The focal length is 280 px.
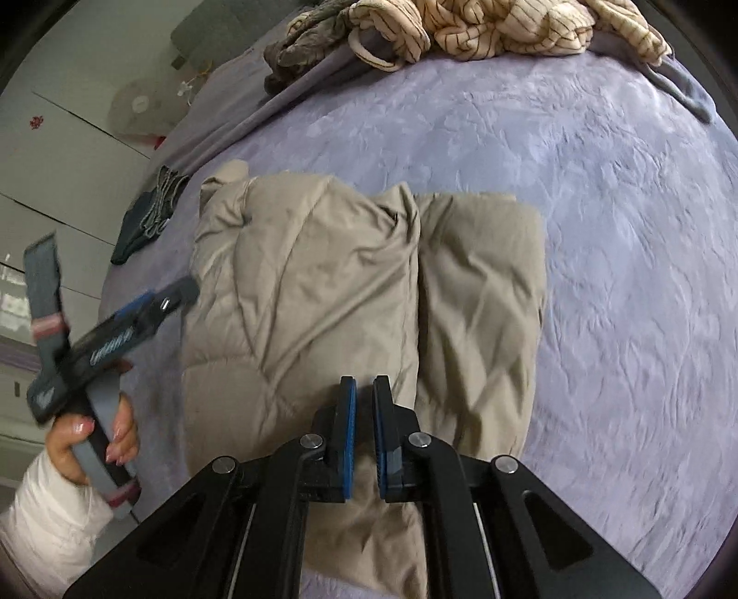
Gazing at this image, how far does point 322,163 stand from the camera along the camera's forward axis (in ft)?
0.961

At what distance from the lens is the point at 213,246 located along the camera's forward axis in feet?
0.612

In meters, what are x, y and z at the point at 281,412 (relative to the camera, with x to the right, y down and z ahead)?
(-0.041, 0.049, 0.132)

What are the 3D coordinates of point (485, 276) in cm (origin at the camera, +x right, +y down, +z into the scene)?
(6.0, -1.8, 12.8)

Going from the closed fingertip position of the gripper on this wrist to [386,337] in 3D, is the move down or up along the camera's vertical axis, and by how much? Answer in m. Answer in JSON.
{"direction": "up", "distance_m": 0.026}

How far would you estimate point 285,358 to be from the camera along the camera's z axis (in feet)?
0.454

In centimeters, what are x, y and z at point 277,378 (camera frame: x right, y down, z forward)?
(-4.4, 3.3, 13.8)

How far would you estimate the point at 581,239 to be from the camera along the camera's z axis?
0.152 metres

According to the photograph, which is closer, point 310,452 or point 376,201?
point 310,452

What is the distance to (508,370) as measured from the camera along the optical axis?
11.9 cm

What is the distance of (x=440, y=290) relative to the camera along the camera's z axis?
0.453 ft

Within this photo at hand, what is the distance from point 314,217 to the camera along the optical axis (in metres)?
0.158

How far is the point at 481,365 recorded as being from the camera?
12.1cm

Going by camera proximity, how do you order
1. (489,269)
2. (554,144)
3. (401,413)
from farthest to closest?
(554,144), (489,269), (401,413)

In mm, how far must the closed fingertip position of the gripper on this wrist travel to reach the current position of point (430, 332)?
42

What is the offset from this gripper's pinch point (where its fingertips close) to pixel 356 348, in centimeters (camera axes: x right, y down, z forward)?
(-0.4, -2.1, 0.0)

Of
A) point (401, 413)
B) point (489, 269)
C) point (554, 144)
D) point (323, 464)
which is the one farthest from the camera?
point (554, 144)

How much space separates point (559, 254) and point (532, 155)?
96 mm

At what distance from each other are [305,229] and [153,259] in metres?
0.515

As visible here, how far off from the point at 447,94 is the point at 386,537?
401 mm

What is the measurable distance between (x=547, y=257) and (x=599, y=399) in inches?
4.03

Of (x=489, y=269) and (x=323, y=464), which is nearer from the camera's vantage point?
(x=323, y=464)

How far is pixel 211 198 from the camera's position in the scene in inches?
8.09

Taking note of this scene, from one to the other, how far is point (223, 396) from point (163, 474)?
0.334m

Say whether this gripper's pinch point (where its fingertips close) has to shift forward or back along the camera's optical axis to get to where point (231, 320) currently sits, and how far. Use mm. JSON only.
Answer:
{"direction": "forward", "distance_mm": 29}

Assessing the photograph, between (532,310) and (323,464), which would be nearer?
(323,464)

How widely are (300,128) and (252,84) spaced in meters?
0.430
